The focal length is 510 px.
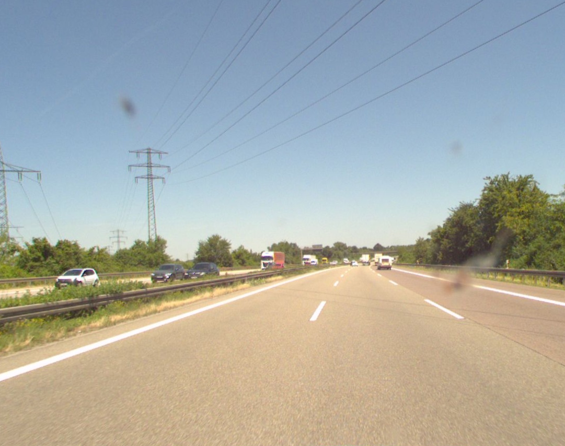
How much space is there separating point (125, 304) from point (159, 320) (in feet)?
12.1

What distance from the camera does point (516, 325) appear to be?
10.5 metres

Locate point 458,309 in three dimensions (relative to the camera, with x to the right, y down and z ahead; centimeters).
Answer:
(507, 246, 1393)

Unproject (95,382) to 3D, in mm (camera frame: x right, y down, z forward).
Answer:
(-2323, 2016, 6587)

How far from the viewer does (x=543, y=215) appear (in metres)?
39.5

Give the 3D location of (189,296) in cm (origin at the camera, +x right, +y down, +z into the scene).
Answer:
(-382, 315, 2203)

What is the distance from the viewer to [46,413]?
5379 millimetres

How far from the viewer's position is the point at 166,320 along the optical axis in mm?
13700

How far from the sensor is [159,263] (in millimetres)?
78298

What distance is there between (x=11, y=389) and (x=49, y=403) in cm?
117

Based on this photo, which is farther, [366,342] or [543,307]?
[543,307]

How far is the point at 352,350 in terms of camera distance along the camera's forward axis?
824 cm

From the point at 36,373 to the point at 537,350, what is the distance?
24.6 ft

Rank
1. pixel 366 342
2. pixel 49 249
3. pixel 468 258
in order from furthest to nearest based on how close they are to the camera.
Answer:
1. pixel 468 258
2. pixel 49 249
3. pixel 366 342

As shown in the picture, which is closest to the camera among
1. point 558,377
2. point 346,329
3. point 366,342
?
point 558,377

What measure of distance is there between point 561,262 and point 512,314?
842 inches

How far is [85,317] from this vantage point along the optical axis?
1349 cm

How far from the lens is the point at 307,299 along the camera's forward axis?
1921cm

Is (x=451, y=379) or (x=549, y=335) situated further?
(x=549, y=335)

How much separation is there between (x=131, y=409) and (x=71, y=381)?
1.83 meters

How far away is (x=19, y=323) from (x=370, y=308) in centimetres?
919

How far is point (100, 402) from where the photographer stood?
223 inches

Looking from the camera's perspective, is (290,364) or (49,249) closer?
(290,364)
